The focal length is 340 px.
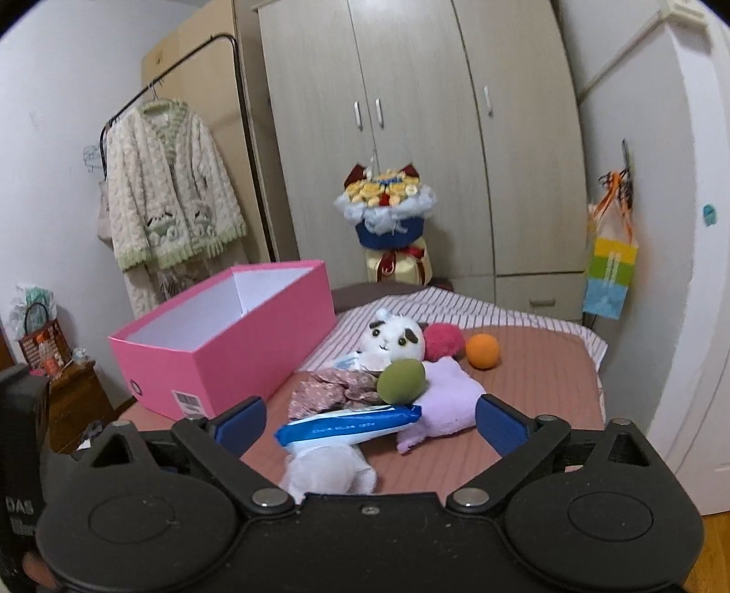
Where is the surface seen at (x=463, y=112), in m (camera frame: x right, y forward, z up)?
(0.297, 0.893, 0.662)

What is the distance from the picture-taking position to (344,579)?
3.8cm

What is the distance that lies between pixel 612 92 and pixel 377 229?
2.508 ft

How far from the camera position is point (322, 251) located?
47.91 inches

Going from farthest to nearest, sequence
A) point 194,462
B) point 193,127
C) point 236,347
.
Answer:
point 193,127 → point 236,347 → point 194,462

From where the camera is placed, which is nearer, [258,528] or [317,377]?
[258,528]

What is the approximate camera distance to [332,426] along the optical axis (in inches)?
10.31

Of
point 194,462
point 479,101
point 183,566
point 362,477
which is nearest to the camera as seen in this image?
point 183,566

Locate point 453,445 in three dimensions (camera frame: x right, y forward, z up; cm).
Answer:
(7.5, 28.4, -11.0)

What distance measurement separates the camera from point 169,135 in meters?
0.963

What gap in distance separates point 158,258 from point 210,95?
2.576 ft

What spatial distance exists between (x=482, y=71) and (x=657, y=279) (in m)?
0.804

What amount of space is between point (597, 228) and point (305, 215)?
3.095 feet

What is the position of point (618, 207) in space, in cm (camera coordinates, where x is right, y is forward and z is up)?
(58.7, 60.8, 27.2)

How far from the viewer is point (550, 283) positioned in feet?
3.491

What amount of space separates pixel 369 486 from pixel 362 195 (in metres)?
0.775

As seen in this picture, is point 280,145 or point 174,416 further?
point 280,145

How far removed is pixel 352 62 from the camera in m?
0.886

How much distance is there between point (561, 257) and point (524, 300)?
0.681 feet

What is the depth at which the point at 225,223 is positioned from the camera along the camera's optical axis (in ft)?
3.963

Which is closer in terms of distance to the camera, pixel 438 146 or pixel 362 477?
pixel 362 477

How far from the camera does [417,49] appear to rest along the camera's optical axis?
824mm

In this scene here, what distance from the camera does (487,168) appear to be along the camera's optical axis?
0.956 metres
